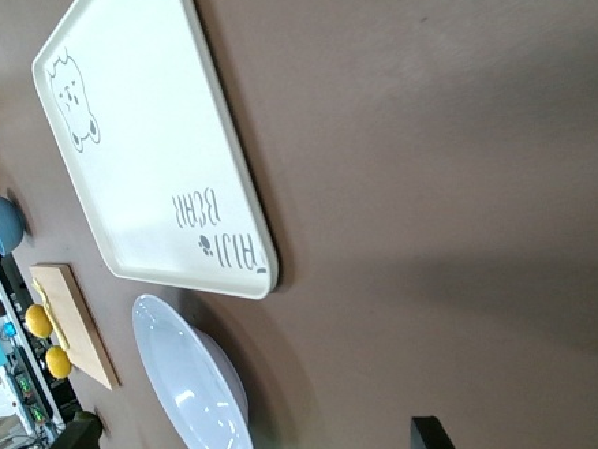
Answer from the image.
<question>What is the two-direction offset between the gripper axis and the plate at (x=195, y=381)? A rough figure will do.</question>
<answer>Left 90 mm, down 150 mm</answer>
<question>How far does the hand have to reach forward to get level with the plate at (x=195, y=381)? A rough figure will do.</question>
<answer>About 399 mm</answer>
